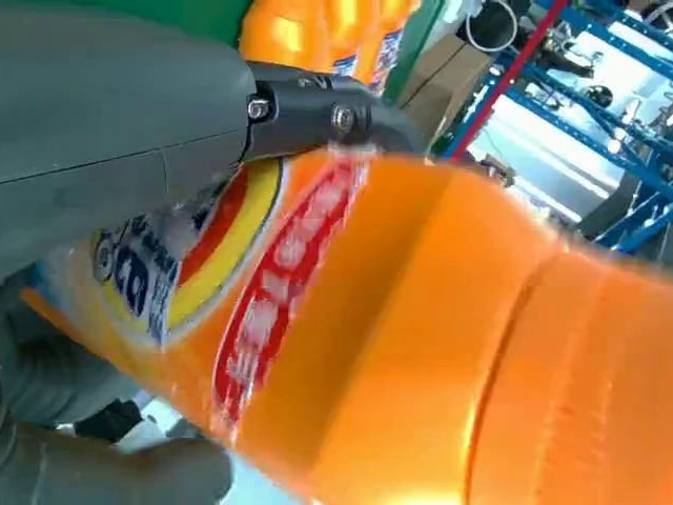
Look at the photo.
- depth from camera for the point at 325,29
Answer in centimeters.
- Measured from the camera, the point at 325,29 is 41.7 cm away.
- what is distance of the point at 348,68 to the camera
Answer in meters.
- In this image, the depth of the point at 348,68 is roughly 0.476 m.
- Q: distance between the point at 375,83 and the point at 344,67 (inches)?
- The real-world distance between the point at 375,83 and the point at 344,67 is approximately 4.8 in.
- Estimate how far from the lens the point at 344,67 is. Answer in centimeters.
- The point at 344,67 has a depth from the camera of 46.9 cm.
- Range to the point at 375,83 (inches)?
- Relative to the camera, the point at 375,83 sits at a depth of 22.9 in.
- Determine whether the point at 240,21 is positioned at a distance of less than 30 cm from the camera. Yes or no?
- no
